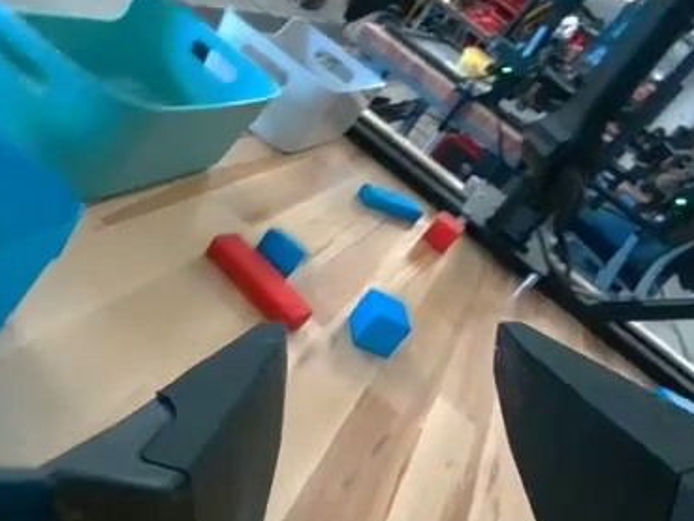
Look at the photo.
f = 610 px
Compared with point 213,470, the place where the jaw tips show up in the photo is higher.
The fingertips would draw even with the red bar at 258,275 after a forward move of 0.252 metres.
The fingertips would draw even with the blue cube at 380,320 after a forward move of 0.264 metres.
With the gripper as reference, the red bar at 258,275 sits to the left.
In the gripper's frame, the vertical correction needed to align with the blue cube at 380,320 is 0.127 metres down.
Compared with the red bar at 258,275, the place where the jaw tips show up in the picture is lower.
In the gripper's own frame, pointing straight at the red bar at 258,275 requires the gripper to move down.
